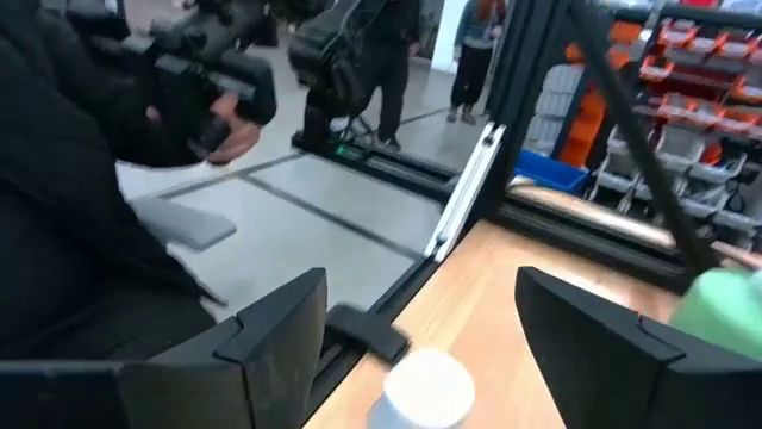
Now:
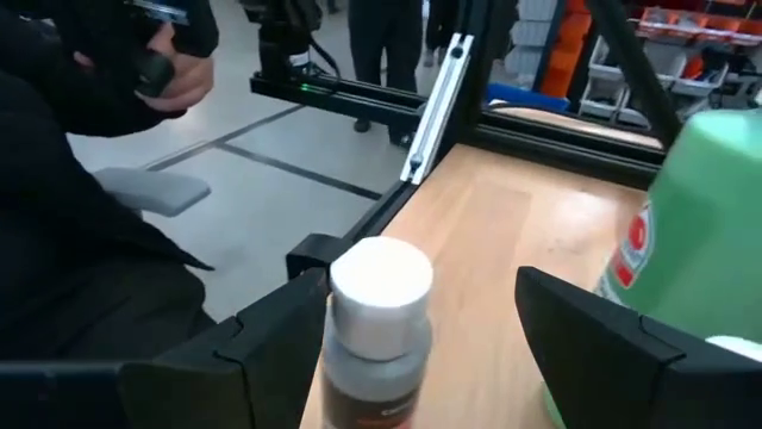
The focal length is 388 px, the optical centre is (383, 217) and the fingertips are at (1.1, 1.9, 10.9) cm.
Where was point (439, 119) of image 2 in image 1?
[467, 201]
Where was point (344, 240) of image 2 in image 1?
[367, 314]
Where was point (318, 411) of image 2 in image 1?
out of view
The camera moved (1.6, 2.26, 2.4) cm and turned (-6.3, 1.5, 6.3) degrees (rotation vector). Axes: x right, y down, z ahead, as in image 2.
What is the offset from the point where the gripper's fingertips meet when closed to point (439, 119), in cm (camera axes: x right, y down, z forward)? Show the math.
Same point in image 1: (467, 201)
Lens distortion: small
With the camera's turn undone = (467, 201) rotated by (6.3, -1.5, -6.3) degrees = (453, 149)
Disparity in y = 149 - 119 = 30 px
Pixels from centre = 149 - 217 = -68 px
Depth = (focal length × move down - pixels from centre × move ahead) / disparity = (388 × 2.26 - (-68) × 2.4) / 30 = (876.88 - (-163.2)) / 30 = 1040.08 / 30 = 34.7 cm
Right of the camera = (x - centre x) × depth / focal length = (439 - 383) × 34.7 / 388 = 5.0 cm
Down from the camera = (y - centre y) × depth / focal length = (119 - 217) × 34.7 / 388 = -8.8 cm
Offset = (right, down, depth) - fingertips = (5.0, -8.8, 34.7) - (1.1, 1.9, 10.9) = (3.9, -10.7, 23.8) cm
Is that point where the fingertips would close? no
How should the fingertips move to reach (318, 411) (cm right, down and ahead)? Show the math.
Same point in image 1: out of view, so can't triangulate
Estimated depth ≈ 16.3 cm
Right of the camera = (x - centre x) × depth / focal length = (318 - 383) × 16.3 / 388 = -2.7 cm
Down from the camera = (y - centre y) × depth / focal length = (411 - 217) × 16.3 / 388 = 8.2 cm
Offset = (right, down, depth) - fingertips = (-2.7, 8.2, 16.3) - (1.1, 1.9, 10.9) = (-3.8, 6.3, 5.4) cm
Is that point where the fingertips would close? no
